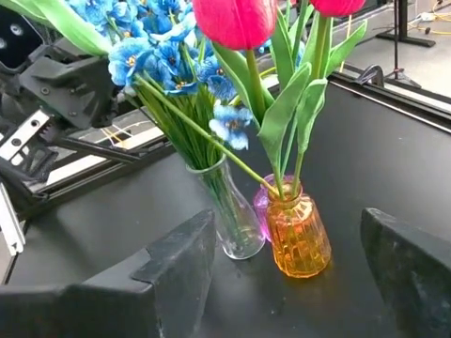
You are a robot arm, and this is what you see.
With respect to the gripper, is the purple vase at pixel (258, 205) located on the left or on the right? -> left
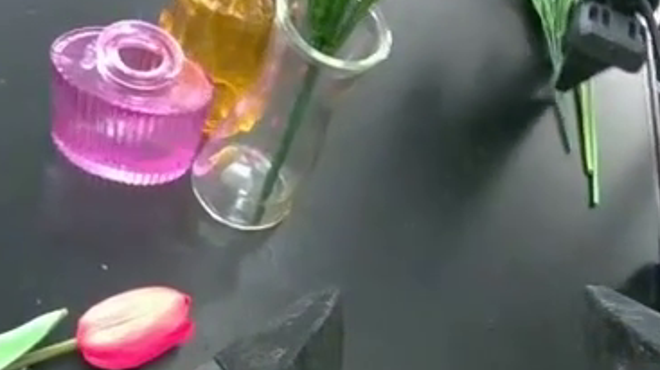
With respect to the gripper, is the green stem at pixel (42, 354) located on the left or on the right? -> left
